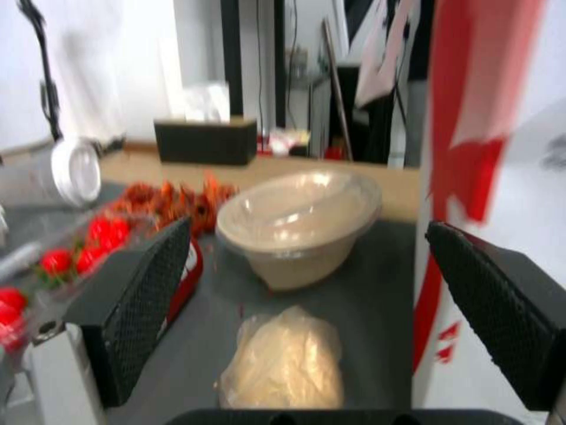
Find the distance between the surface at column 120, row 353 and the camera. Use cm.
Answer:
7.1
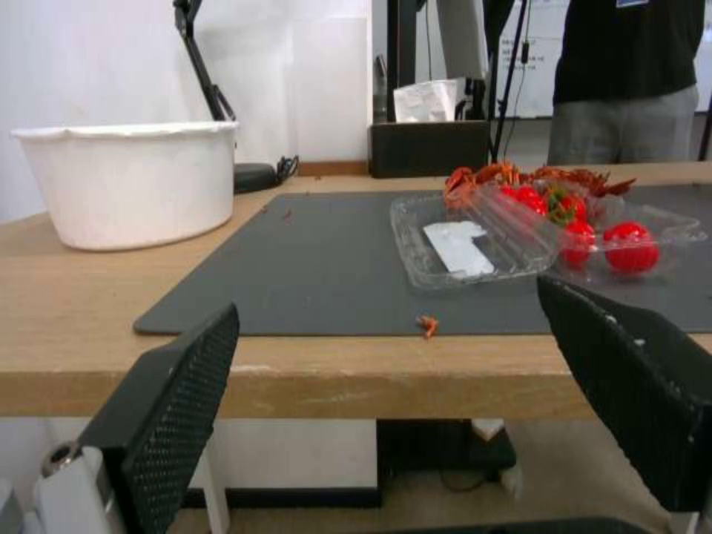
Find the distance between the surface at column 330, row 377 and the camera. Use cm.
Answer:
19.1
